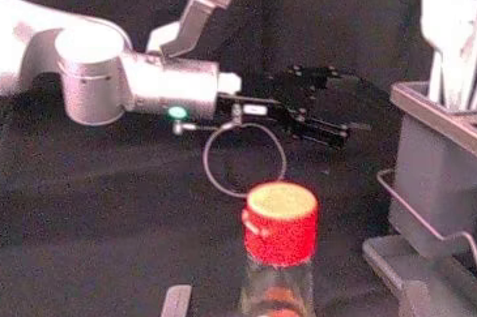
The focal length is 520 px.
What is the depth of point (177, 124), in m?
0.526
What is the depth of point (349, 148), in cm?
66.3
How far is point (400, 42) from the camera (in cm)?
99.7
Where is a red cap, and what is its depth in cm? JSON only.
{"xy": [281, 210], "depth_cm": 20.5}
